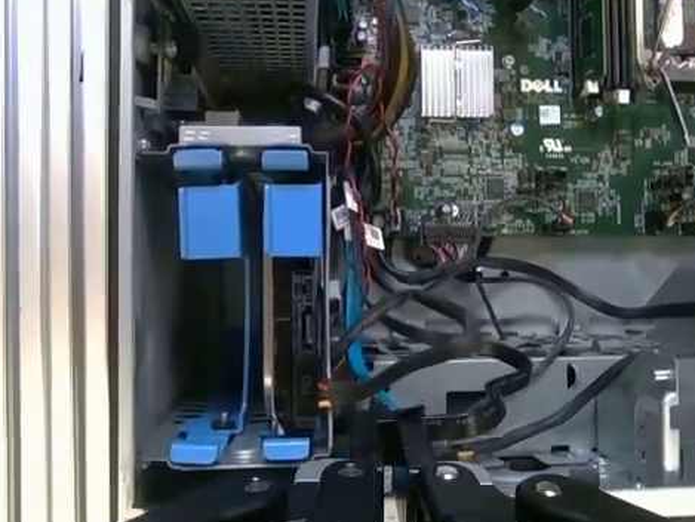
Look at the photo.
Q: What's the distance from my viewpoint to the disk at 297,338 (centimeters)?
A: 21.7 centimeters.
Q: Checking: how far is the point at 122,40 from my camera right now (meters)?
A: 0.197 meters.
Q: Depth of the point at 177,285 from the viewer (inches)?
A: 10.8 inches.
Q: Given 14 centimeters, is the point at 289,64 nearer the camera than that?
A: No.
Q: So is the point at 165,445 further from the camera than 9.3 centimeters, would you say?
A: Yes.
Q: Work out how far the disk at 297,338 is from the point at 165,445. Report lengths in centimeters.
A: 6.2 centimeters.
